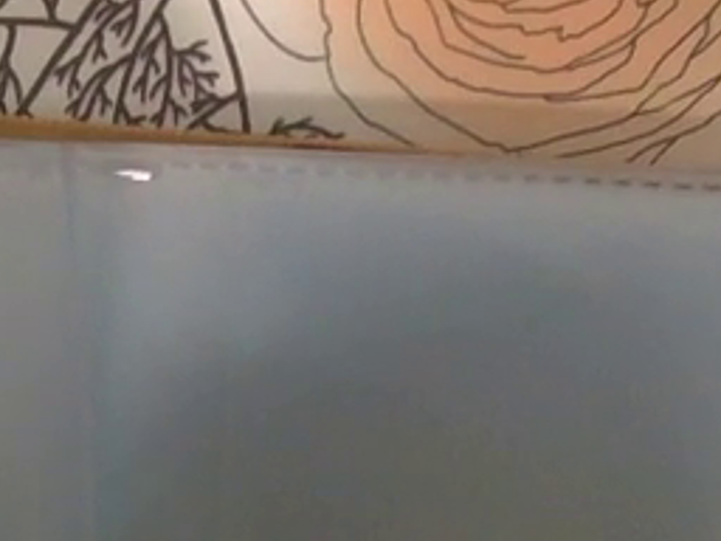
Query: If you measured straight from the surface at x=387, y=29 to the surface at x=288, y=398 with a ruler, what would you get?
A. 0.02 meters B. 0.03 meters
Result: B.
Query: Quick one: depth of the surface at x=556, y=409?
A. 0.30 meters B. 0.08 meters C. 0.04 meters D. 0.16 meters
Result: B.
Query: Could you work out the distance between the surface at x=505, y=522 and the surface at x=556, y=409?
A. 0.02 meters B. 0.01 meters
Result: B.
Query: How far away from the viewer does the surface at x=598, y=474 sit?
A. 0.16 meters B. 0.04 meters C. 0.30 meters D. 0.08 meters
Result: D.
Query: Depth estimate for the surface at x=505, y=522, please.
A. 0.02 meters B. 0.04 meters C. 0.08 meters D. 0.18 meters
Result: C.
